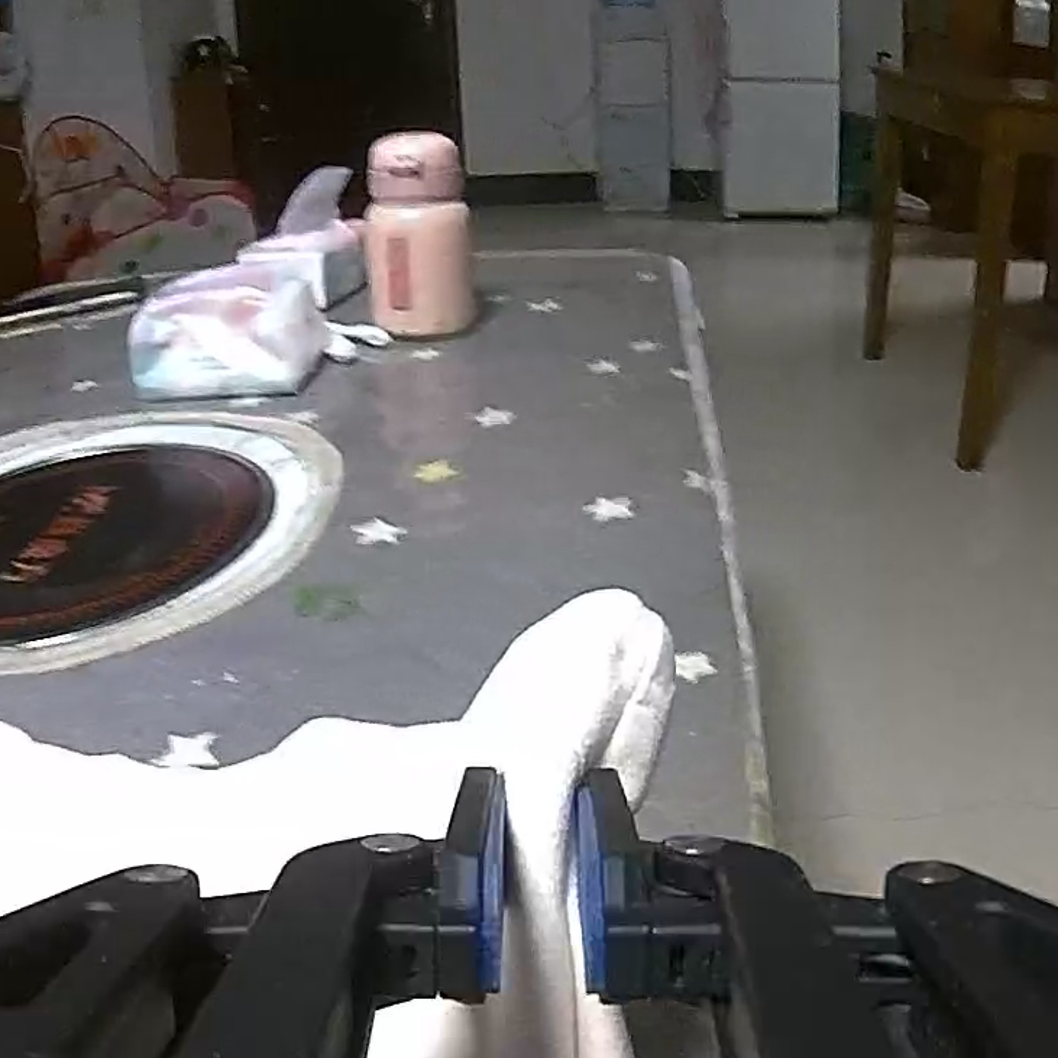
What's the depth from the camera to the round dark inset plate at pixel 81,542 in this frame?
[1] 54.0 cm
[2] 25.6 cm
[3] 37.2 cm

1

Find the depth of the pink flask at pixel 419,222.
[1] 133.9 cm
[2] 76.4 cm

2

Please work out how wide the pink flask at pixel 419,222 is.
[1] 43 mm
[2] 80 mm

2

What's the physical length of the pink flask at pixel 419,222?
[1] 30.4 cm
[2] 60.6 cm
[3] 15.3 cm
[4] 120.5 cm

3

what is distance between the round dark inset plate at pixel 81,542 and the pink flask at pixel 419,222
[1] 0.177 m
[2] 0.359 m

2

